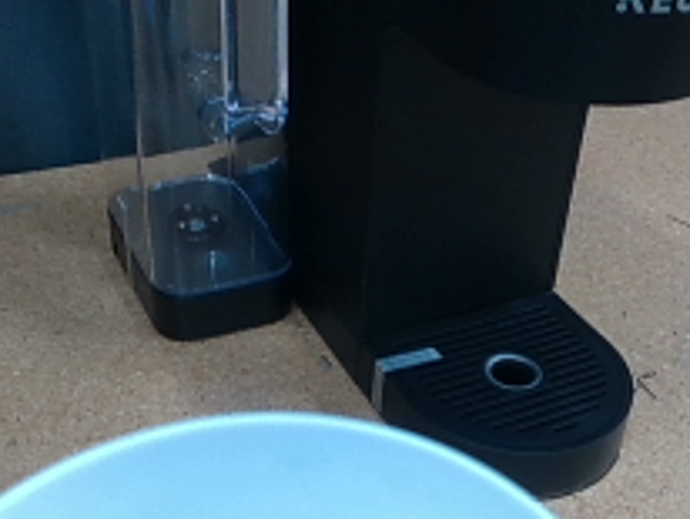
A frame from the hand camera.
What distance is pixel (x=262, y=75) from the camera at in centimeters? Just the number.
44
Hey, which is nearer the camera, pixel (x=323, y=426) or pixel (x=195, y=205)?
pixel (x=323, y=426)
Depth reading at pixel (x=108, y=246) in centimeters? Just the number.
63
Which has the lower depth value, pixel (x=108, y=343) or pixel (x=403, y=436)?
pixel (x=403, y=436)
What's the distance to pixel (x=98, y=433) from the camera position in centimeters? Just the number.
49
